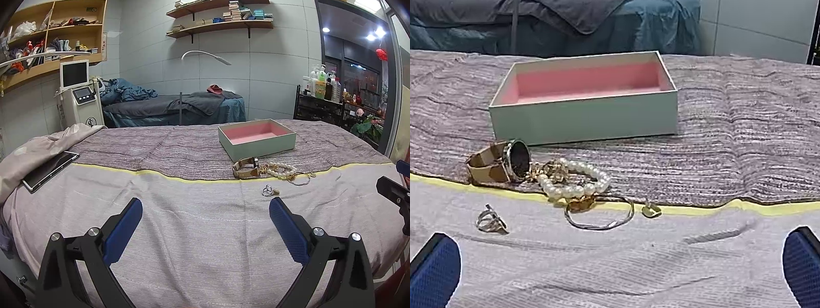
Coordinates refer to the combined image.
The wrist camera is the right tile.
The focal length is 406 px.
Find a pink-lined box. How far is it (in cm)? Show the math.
Pixel: (584, 102)
Opposite edges: (489, 106), (676, 92)
Size in the image = √((676 - 489)² + (106 - 92)²) = 188 px
True size ≈ 19.4 cm
Distance = focal length × true size / size in the image = 406 × 19.4 / 188 = 41.9 cm
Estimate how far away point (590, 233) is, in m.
0.288
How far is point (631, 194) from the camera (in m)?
0.334
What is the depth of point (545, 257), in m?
0.261
